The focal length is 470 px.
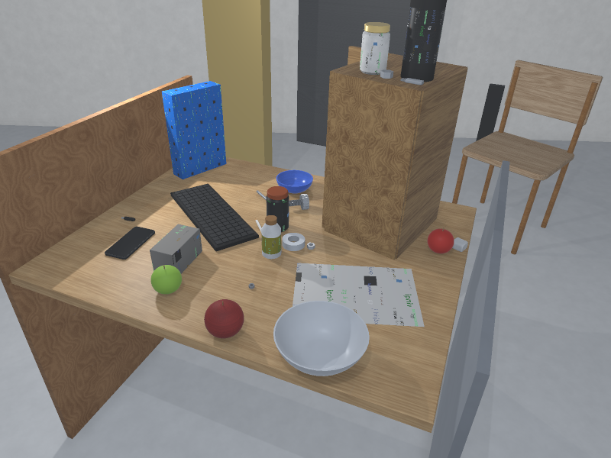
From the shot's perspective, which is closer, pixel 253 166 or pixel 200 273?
pixel 200 273

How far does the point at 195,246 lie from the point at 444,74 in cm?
75.4

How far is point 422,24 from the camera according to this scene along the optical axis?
992 millimetres

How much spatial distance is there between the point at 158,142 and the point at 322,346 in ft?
3.159

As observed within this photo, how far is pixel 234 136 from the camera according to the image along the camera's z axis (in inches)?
108.95

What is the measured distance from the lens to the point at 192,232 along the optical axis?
3.926 ft

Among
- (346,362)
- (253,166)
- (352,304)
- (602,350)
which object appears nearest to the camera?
(346,362)

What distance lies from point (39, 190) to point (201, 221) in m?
0.415

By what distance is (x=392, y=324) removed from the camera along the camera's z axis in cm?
103.9

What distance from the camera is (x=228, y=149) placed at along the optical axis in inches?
111.61

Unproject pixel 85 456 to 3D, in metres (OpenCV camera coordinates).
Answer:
(-0.690, 0.712, 1.459)

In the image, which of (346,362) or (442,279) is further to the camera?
(442,279)

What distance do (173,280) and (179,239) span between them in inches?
5.27

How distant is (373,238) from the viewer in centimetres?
125.1

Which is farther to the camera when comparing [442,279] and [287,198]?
[287,198]

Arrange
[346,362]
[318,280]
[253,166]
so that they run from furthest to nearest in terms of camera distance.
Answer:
[253,166], [318,280], [346,362]

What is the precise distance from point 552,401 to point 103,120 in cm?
176.6

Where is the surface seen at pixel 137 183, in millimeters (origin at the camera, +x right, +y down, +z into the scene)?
(-548, -148, 1517)

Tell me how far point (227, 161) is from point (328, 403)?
3.112ft

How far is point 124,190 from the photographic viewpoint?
4.812 feet

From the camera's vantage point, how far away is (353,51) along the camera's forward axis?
4.452ft

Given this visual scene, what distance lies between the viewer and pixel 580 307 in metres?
2.101

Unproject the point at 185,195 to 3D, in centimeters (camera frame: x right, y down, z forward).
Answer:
(-38.0, -10.5, 147.1)
